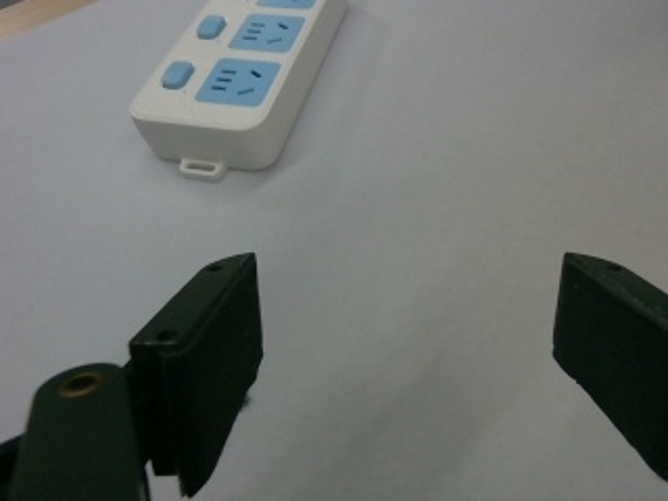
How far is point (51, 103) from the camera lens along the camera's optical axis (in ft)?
0.930

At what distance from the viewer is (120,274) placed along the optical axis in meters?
0.208

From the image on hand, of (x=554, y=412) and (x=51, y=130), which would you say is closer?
(x=554, y=412)

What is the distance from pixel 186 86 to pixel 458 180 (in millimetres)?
142

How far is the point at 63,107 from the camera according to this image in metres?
0.281

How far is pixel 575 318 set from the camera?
88mm

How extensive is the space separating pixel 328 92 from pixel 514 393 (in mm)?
192

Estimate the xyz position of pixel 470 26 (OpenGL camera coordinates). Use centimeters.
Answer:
(9.1, 14.9, -29.3)

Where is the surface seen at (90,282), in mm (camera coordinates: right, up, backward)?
(-105, -14, -207)

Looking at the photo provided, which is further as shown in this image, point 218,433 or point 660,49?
point 660,49

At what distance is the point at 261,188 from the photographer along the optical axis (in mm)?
228

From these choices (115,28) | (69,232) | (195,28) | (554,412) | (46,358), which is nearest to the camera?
(554,412)

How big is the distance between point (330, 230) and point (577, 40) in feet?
0.690

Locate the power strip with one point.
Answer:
(247, 78)

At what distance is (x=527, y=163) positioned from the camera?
0.220 meters

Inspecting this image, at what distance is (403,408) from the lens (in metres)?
0.161

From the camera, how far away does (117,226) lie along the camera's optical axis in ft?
0.733

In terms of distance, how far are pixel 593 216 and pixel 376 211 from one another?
10.0cm
